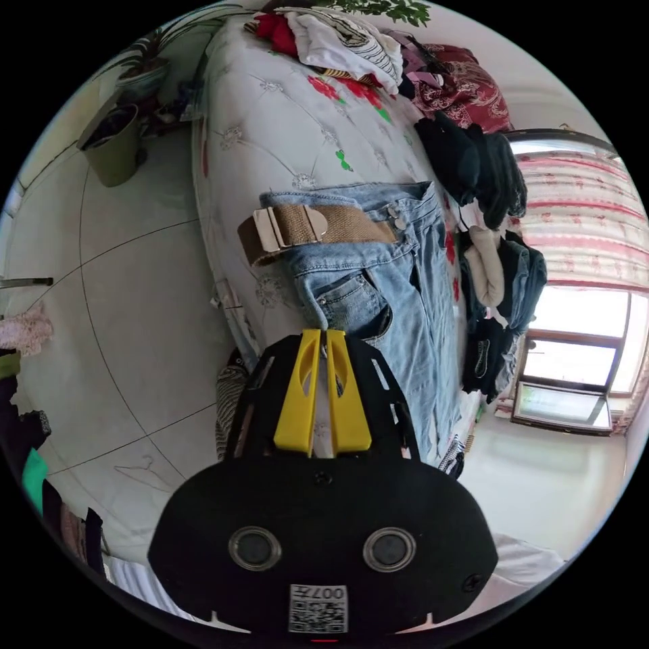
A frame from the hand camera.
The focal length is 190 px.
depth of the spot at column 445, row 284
52.6cm.

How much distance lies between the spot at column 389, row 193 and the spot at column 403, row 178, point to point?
14.7cm.

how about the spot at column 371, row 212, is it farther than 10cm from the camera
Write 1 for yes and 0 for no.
1

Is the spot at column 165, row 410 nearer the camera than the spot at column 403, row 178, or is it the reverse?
The spot at column 403, row 178.

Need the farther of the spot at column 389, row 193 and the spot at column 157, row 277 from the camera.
The spot at column 157, row 277.

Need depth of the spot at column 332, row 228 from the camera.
16.7cm.

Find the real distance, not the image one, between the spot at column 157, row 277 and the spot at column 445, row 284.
123.8cm.

